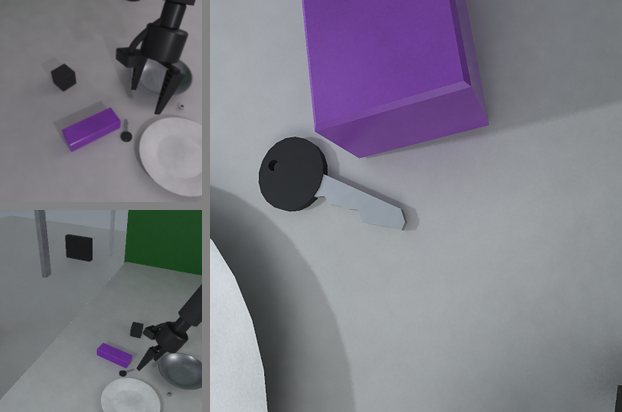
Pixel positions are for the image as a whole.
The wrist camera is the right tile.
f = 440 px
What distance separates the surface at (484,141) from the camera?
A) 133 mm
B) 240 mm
A)
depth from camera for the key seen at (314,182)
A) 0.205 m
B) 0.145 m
B)
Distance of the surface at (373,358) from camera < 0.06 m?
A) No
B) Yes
A)
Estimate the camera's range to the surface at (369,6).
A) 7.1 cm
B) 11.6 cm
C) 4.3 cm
B)
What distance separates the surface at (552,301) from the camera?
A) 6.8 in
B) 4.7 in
B)
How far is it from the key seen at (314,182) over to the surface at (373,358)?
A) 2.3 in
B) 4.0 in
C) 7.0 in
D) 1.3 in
A)
